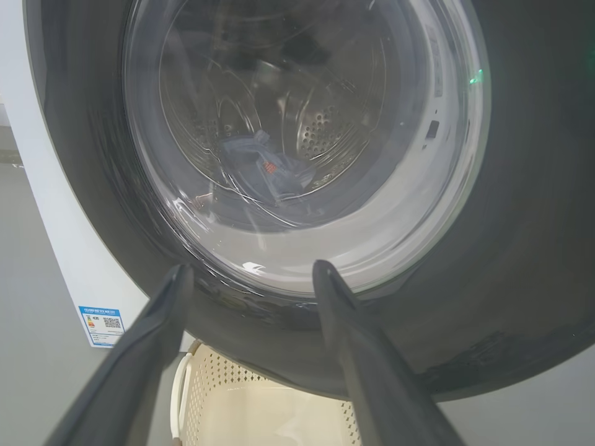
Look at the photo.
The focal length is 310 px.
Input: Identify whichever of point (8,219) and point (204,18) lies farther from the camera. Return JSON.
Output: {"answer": "point (8,219)"}
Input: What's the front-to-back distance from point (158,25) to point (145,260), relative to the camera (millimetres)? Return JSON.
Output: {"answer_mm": 69}
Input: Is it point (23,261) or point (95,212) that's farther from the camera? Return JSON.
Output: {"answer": "point (23,261)"}
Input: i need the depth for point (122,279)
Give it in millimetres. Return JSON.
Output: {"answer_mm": 420}
